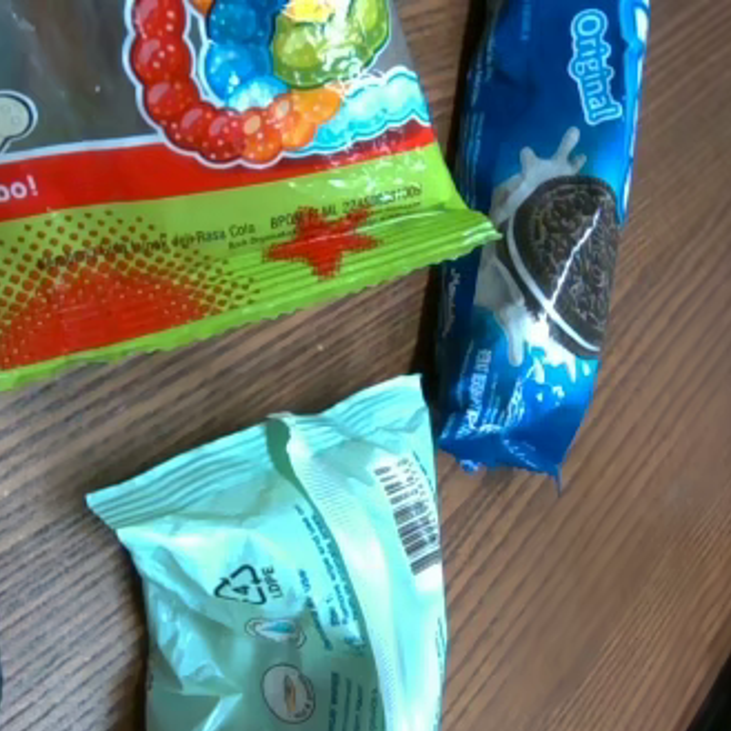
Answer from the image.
(1) If the photo is rotated 180 degrees, on which side of the teal packet seen at (x=281, y=529) does the barcode seen at (x=398, y=476) appear, left or right?
Solution: left
(2) If a line-scan sensor read this frame column by column starting from the right edge, which would it capture first, the teal packet seen at (x=281, y=529) or the barcode seen at (x=398, y=476)?
Solution: the barcode
